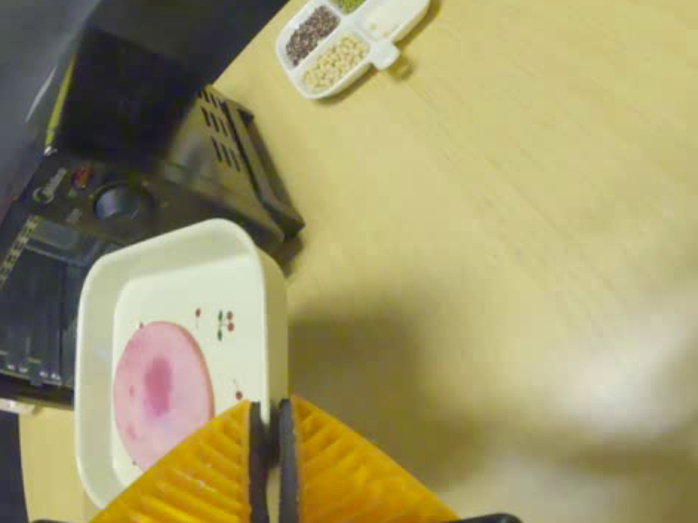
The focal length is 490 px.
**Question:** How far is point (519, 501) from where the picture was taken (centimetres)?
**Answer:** 19.4 centimetres

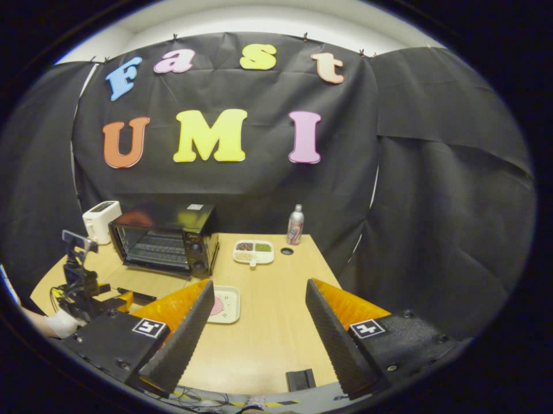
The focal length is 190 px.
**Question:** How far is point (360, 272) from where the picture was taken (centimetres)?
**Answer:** 101.7 centimetres

